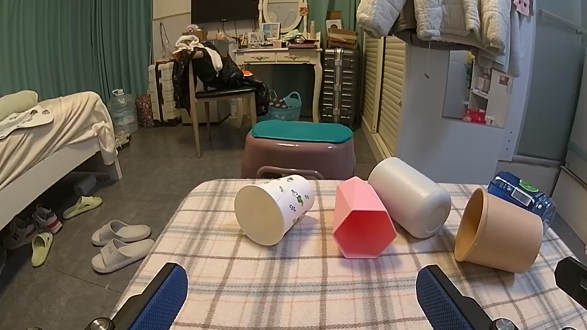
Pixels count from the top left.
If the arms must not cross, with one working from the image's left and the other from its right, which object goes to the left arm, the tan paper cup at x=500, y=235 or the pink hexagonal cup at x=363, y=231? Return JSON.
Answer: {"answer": "the pink hexagonal cup"}
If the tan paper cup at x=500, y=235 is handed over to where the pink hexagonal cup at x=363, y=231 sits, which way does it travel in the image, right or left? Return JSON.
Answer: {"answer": "left"}
